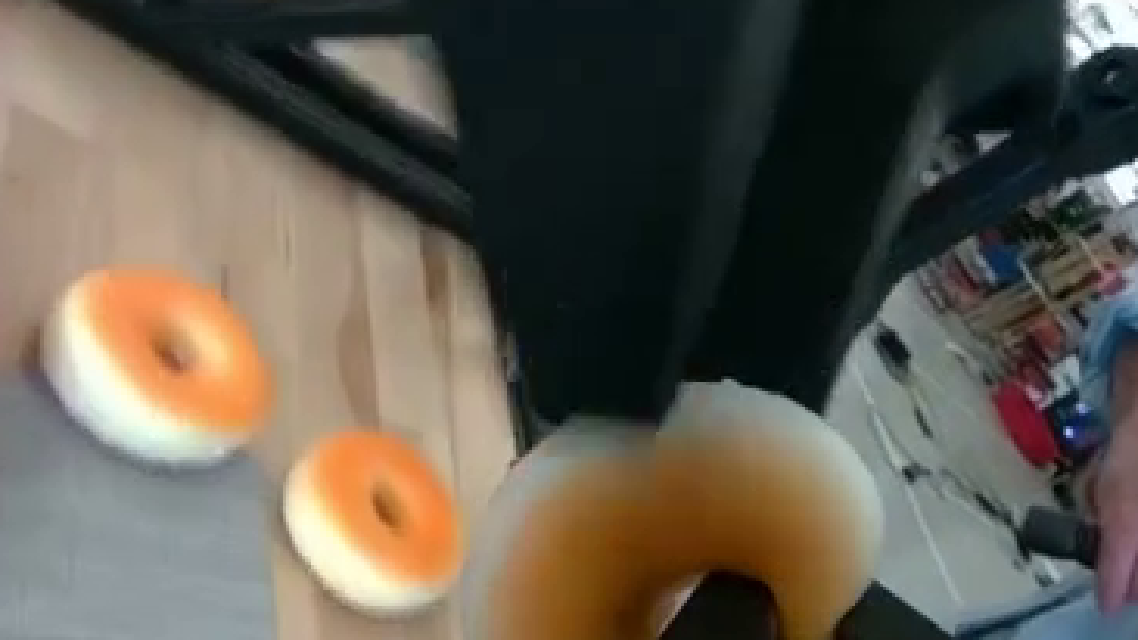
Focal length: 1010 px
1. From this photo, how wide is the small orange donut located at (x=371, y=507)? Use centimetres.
7.1 centimetres.
